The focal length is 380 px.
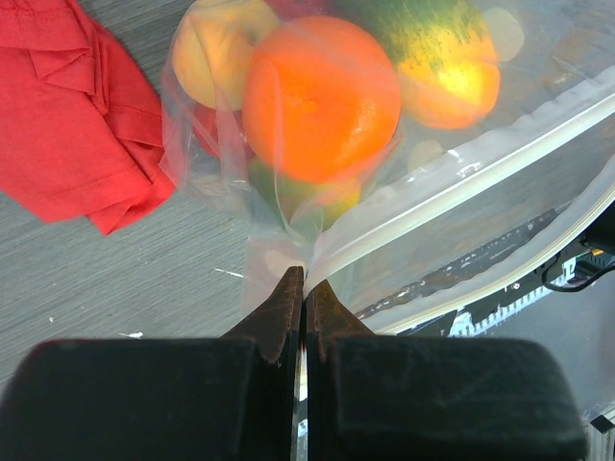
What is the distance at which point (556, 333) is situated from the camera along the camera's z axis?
0.56m

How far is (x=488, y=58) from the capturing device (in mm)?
190

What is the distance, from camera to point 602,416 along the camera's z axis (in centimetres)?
71.8

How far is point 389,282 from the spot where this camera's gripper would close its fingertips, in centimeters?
28.8

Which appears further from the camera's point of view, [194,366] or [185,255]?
[185,255]

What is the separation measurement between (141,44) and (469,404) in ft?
0.99

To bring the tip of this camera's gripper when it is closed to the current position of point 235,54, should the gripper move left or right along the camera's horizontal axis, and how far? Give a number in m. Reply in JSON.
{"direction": "left", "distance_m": 0.033}

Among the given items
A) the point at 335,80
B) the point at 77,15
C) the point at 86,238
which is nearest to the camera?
the point at 335,80

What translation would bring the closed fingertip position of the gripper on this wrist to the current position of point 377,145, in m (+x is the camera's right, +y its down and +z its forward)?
(0.035, -0.058, 0.029)

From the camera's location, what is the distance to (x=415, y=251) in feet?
1.35

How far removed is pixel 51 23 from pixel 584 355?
0.80m

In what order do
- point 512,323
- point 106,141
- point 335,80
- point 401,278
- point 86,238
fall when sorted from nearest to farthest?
1. point 335,80
2. point 106,141
3. point 86,238
4. point 401,278
5. point 512,323

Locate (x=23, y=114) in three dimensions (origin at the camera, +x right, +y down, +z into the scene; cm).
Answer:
(-18.4, -7.6, 24.0)

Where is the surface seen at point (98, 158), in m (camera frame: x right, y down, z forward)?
(-0.149, -0.052, 0.266)

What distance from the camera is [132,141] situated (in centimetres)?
27.1

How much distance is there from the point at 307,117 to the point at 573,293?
1.801 ft

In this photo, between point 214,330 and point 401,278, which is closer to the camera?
point 214,330

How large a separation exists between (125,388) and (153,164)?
0.915ft

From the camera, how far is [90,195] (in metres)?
0.27

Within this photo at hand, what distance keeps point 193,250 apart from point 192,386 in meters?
0.31

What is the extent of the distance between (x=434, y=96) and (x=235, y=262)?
0.749 feet

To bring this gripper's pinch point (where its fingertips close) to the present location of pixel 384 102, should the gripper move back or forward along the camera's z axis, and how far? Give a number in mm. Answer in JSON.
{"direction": "forward", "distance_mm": 26}

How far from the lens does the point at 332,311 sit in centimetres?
9.8

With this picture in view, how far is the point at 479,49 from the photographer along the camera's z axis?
0.615ft

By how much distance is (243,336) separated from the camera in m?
0.08

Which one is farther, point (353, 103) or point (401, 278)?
point (401, 278)

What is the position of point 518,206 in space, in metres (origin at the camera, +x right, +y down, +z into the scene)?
(0.246, -0.029, 0.438)
